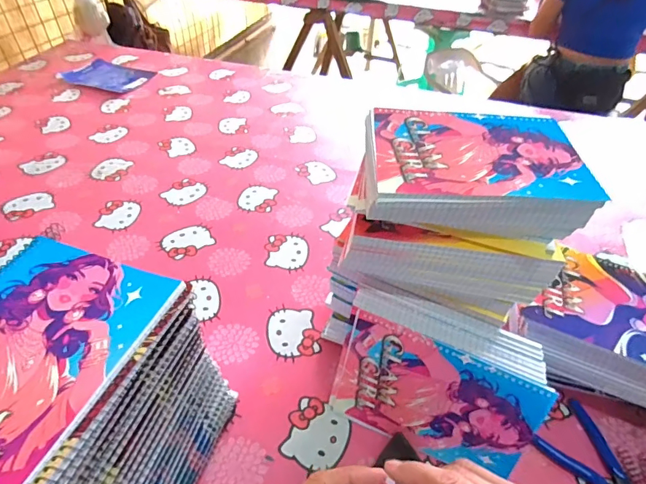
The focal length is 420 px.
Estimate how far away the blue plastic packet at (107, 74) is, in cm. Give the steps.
Opposite edges: (58, 76), (155, 72)
Actual size ≈ 27.6 cm
Size in pixels = √((155 - 58)² + (76 - 72)²) = 97 px
Distance from the camera = focal length × actual size / size in pixels = 420 × 27.6 / 97 = 119.5 cm
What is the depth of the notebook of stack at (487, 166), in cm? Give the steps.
Opposite edges: (364, 172), (603, 189)
Actual size ≈ 24.2 cm
Size in pixels = √((603 - 364)² + (189 - 172)²) = 240 px
Distance from the camera = focal length × actual size / size in pixels = 420 × 24.2 / 240 = 42.4 cm
